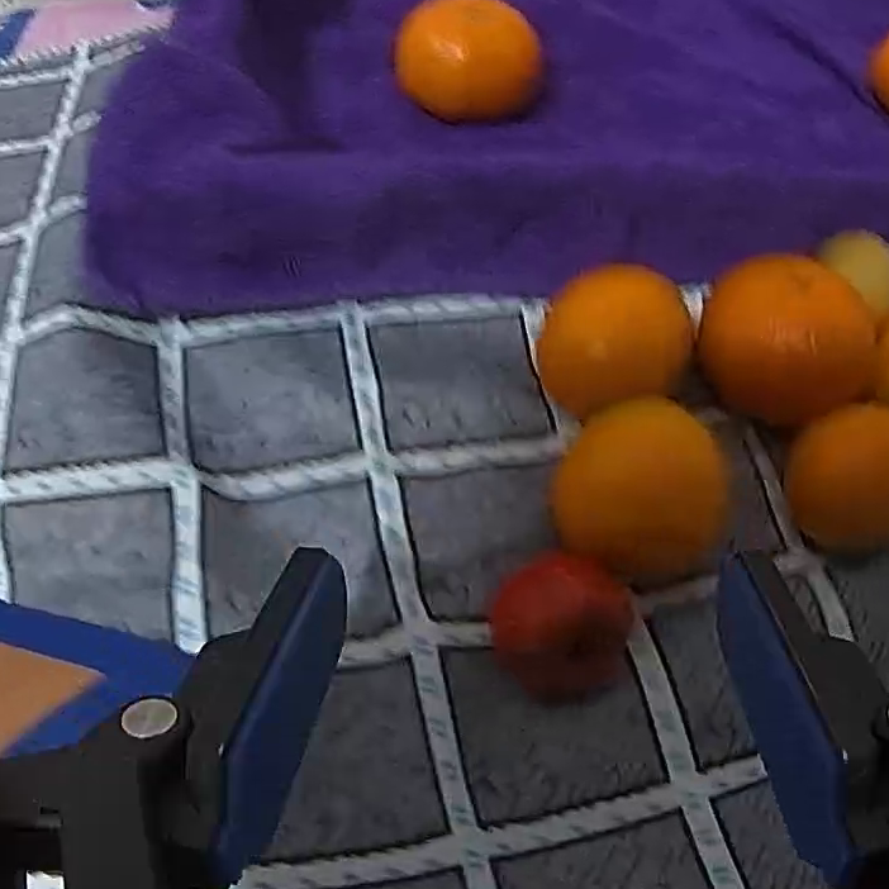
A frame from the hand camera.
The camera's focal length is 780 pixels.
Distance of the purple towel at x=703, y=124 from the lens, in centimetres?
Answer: I'd say 24.2cm.
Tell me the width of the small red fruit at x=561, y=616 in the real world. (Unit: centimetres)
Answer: I'd put it at 2.4cm.
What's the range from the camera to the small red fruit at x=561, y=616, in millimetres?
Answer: Close to 125mm.
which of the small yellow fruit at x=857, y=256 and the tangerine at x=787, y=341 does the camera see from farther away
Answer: The small yellow fruit is farther.
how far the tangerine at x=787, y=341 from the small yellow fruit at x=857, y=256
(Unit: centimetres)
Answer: roughly 4.5cm
